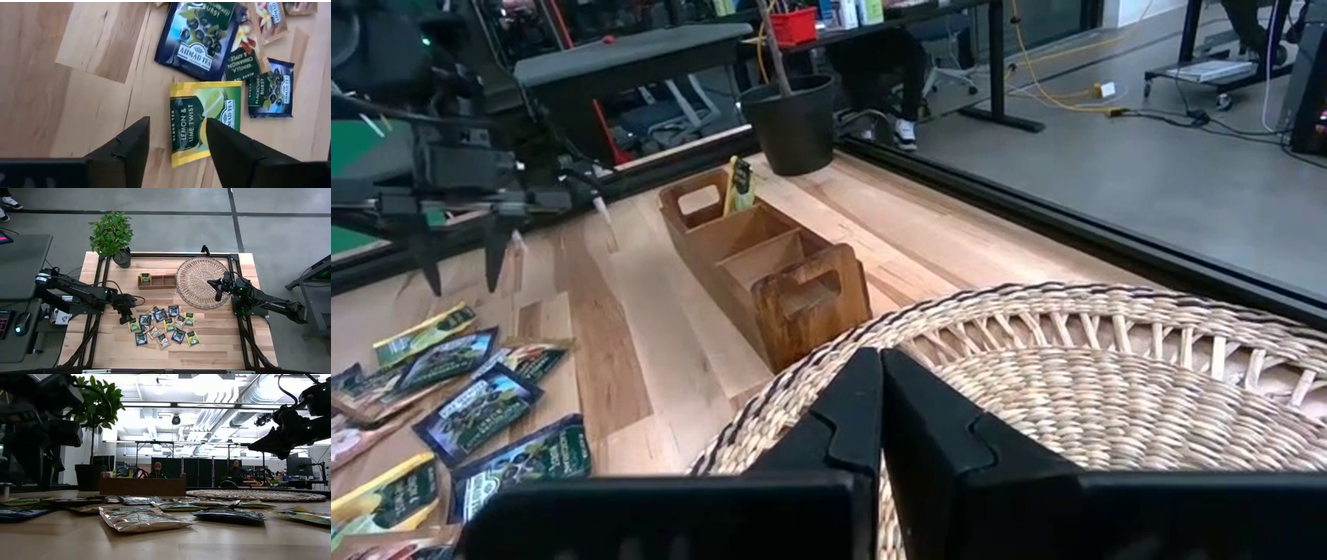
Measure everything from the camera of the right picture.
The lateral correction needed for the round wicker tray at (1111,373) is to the right.
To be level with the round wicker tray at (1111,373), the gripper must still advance 137 millimeters.
